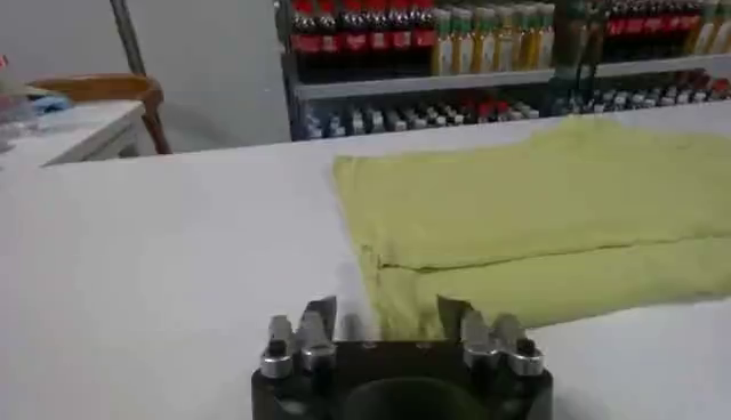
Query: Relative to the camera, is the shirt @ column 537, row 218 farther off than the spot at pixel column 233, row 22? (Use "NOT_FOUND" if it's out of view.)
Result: No.
